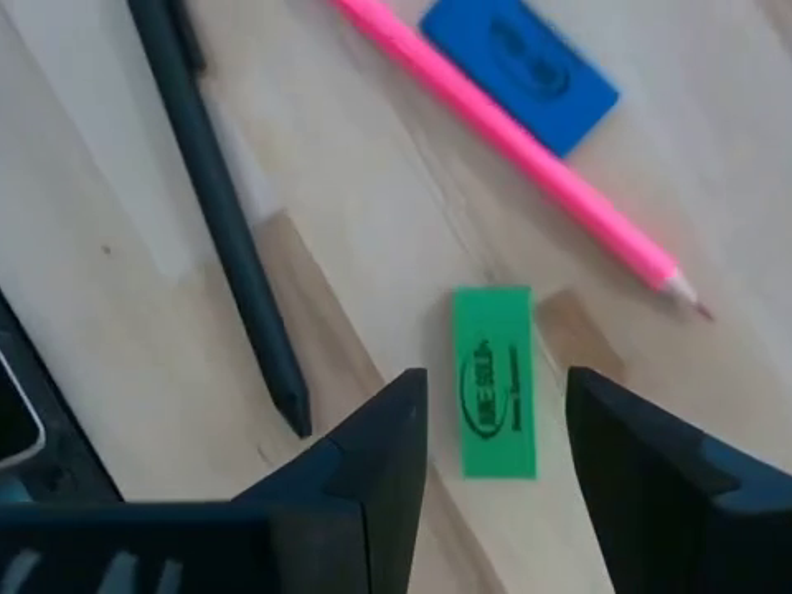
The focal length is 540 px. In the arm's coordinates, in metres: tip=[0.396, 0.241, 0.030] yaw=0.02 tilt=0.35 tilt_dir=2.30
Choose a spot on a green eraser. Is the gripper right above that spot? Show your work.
Green eraser: pixel (494, 385)
Spot straight below the gripper: (519, 361)
Offset right in the image ≈ -0.007 m
Offset up in the image ≈ -0.006 m
Image right, in the arm's axes = (cos(yaw), sin(yaw)) = (cos(0.02), sin(0.02)) = (1.000, 0.020)
Image up, in the arm's axes = (-sin(yaw), cos(yaw)) = (-0.020, 1.000)
Move = offset right × image right + offset up × image up = -0.007 × (1.000, 0.020) + (-0.006) × (-0.020, 1.000) = (-0.007, -0.006) m
Goal = tip + move = (0.396, 0.241) + (-0.007, -0.006) = (0.389, 0.235) m
Length of the move = √((-0.007)² + (-0.006)²) = 0.009 m
Lined up (within 0.02 m)? 0.009 < 0.02, so yes
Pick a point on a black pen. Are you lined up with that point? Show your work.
Black pen: pixel (220, 215)
Spot straight below the gripper: (519, 361)
Offset right in the image ≈ -0.080 m
Offset up in the image ≈ 0.038 m
Image right, in the arm's axes = (cos(yaw), sin(yaw)) = (cos(0.02), sin(0.02)) = (1.000, 0.020)
Image up, in the arm's axes = (-sin(yaw), cos(yaw)) = (-0.020, 1.000)
Move = offset right × image right + offset up × image up = -0.080 × (1.000, 0.020) + 0.038 × (-0.020, 1.000) = (-0.081, 0.036) m
Goal = tip + move = (0.396, 0.241) + (-0.081, 0.036) = (0.315, 0.277) m
Length of the move = √((-0.081)² + 0.036²) = 0.089 m
Lined up (within 0.02 m)? 0.089 ≥ 0.02, so no
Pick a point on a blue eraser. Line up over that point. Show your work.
Blue eraser: pixel (517, 70)
Spot straight below the gripper: (519, 361)
Offset right in the image ≈ -0.002 m
Offset up in the image ≈ 0.071 m
Image right, in the arm's axes = (cos(yaw), sin(yaw)) = (cos(0.02), sin(0.02)) = (1.000, 0.020)
Image up, in the arm's axes = (-sin(yaw), cos(yaw)) = (-0.020, 1.000)
Move = offset right × image right + offset up × image up = -0.002 × (1.000, 0.020) + 0.071 × (-0.020, 1.000) = (-0.003, 0.071) m
Goal = tip + move = (0.396, 0.241) + (-0.003, 0.071) = (0.393, 0.312) m
Length of the move = √((-0.003)² + 0.071²) = 0.071 m
Lined up before the move (within 0.02 m)? 0.071 ≥ 0.02, so no
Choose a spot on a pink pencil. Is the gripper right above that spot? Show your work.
Pink pencil: pixel (517, 147)
Spot straight below the gripper: (519, 361)
Offset right in the image ≈ -0.002 m
Offset up in the image ≈ 0.053 m
Image right, in the arm's axes = (cos(yaw), sin(yaw)) = (cos(0.02), sin(0.02)) = (1.000, 0.020)
Image up, in the arm's axes = (-sin(yaw), cos(yaw)) = (-0.020, 1.000)
Move = offset right × image right + offset up × image up = -0.002 × (1.000, 0.020) + 0.053 × (-0.020, 1.000) = (-0.003, 0.053) m
Goal = tip + move = (0.396, 0.241) + (-0.003, 0.053) = (0.393, 0.294) m
Length of the move = √((-0.003)² + 0.053²) = 0.053 m
Lined up (within 0.02 m)? 0.053 ≥ 0.02, so no
